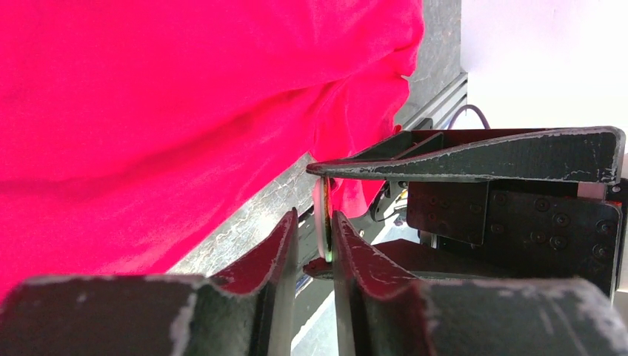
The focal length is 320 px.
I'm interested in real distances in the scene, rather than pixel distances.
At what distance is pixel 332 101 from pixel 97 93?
0.649 feet

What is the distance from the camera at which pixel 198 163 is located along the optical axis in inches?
8.24

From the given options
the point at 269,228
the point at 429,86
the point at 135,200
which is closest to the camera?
the point at 135,200

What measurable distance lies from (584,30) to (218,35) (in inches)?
23.10

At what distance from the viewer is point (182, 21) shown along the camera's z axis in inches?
7.25

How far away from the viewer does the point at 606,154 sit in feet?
0.394

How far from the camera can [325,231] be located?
14.7 cm

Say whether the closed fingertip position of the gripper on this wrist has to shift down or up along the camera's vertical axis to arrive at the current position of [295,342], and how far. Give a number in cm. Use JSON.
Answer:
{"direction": "down", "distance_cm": 15.4}

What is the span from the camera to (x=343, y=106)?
12.38 inches

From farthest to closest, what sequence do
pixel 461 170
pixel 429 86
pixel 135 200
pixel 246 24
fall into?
pixel 429 86, pixel 246 24, pixel 135 200, pixel 461 170

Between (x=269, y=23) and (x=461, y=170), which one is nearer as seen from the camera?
(x=461, y=170)

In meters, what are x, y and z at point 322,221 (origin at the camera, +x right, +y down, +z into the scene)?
(0.002, 0.020, 0.149)

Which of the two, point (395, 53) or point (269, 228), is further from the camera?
point (395, 53)

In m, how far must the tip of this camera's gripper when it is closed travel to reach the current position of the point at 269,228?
0.140

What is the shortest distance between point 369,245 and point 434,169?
0.061 metres

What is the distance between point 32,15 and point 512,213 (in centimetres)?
23.6

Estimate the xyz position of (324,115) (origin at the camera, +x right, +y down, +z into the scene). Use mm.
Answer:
(5, -60, 302)

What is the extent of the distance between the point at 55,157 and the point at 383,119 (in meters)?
0.321

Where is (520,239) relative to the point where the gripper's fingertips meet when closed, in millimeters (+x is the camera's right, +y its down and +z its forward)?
(100, 11, 5)

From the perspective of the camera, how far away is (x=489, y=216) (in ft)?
0.540

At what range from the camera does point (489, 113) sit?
0.653 m

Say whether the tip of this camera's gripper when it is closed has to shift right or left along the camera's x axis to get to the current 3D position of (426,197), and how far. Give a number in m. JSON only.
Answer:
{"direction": "right", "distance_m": 0.067}

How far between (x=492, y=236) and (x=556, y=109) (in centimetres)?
56.2

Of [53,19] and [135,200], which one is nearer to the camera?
[53,19]

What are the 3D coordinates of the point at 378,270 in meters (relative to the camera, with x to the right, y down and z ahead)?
(0.015, 0.023, 0.080)

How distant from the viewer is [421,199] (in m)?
0.195

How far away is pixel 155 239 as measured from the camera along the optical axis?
7.83 inches
